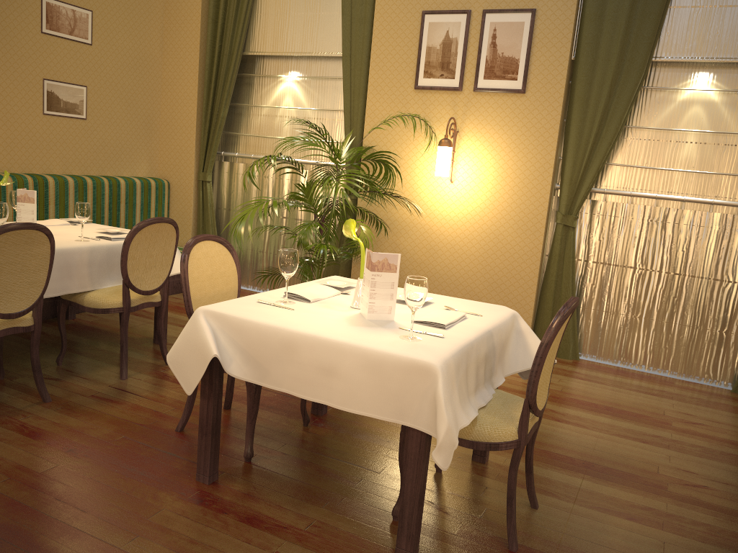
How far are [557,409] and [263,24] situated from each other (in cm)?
439

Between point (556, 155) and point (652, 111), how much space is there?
74 centimetres

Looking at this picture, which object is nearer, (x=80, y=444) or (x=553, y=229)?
(x=80, y=444)

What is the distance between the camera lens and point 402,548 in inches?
89.5

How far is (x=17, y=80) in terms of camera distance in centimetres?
513

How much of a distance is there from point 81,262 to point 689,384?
422 centimetres

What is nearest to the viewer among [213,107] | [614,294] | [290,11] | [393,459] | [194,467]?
[194,467]

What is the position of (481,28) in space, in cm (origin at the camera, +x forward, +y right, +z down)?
(500, 88, -194)

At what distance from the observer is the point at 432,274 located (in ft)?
17.8

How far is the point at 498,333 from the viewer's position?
272 centimetres

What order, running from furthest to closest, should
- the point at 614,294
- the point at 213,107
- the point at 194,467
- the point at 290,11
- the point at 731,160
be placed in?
the point at 213,107 > the point at 290,11 > the point at 614,294 > the point at 731,160 > the point at 194,467

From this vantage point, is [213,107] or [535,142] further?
[213,107]

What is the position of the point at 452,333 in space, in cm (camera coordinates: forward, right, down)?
(248, 32, 22)

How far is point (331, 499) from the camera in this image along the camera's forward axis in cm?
263

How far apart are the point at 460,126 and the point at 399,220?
3.08 ft

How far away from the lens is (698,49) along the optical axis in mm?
4487

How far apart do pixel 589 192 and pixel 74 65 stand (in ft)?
14.6

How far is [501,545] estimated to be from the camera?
2417mm

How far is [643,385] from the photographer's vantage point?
455 centimetres

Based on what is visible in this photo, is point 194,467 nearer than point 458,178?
Yes

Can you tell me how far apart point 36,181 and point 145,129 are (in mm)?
1445

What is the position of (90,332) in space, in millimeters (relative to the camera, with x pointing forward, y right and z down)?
(4573, -1993, 400)

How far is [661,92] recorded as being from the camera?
4711 mm
